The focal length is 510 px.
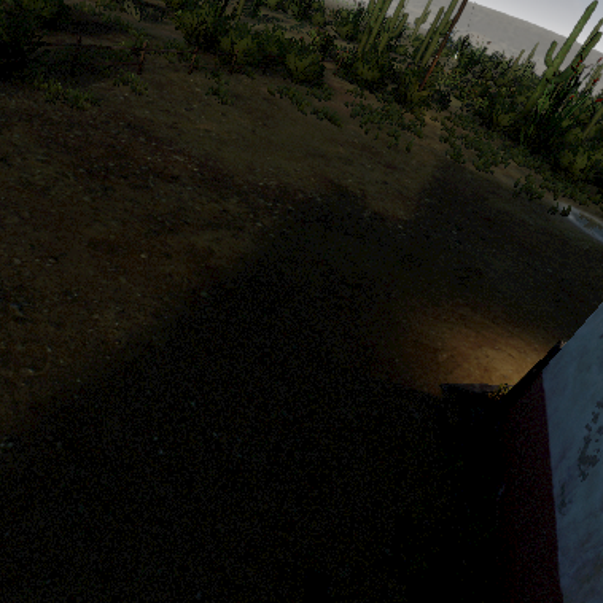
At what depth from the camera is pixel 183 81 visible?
15.3 meters

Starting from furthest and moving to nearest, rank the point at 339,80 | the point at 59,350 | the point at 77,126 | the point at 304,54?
the point at 339,80, the point at 304,54, the point at 77,126, the point at 59,350

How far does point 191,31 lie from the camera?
18.6 metres

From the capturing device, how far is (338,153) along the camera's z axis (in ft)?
49.8

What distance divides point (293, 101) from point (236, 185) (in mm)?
9410

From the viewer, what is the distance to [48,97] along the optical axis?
10.1 metres

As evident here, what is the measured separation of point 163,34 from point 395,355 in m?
19.9

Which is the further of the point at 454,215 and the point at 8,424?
the point at 454,215

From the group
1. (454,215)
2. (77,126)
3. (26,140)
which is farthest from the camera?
(454,215)

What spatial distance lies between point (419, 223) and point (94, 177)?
24.5 feet

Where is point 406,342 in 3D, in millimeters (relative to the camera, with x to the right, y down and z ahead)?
(1442, 543, 7598)

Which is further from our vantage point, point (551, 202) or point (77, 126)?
point (551, 202)

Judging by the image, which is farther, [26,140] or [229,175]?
[229,175]

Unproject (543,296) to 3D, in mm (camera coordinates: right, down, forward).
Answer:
(4962, -178, 11510)

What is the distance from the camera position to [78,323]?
17.1 feet

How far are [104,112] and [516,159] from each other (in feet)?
66.3

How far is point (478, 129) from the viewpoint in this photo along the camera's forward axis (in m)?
28.5

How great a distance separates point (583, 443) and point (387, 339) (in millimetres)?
2917

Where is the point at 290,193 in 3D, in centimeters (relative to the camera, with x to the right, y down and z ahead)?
(-25, -230, 1062)

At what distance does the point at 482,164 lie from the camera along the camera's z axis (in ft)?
69.6

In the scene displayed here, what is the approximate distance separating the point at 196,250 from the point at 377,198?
6695 mm

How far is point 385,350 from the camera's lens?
7232mm

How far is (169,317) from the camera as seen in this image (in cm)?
589
